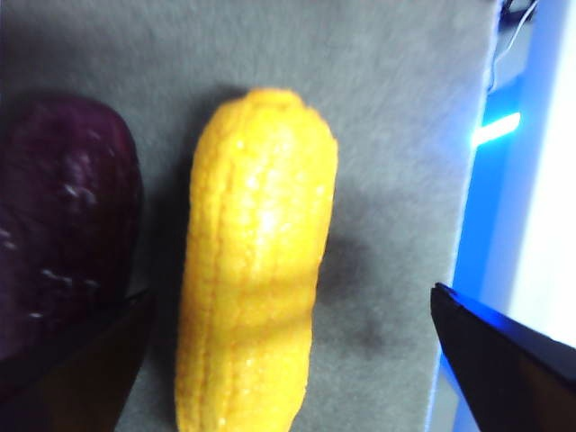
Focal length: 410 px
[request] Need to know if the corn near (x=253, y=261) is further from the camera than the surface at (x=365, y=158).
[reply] No
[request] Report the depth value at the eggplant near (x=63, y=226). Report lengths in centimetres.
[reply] 11.8cm
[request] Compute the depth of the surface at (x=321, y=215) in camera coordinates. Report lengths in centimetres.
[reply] 12.4cm
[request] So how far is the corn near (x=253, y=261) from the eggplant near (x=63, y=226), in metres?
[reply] 0.056m
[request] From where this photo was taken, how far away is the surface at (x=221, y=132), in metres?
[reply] 0.114m
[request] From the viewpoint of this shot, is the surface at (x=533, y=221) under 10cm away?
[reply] No
